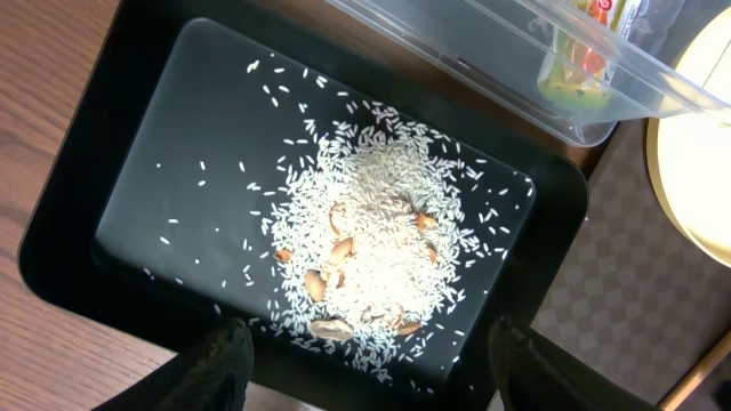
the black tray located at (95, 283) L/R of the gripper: left
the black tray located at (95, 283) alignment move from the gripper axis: 0.162 meters left, 0.066 meters down
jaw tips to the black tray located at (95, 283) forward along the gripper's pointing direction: 0.105 meters
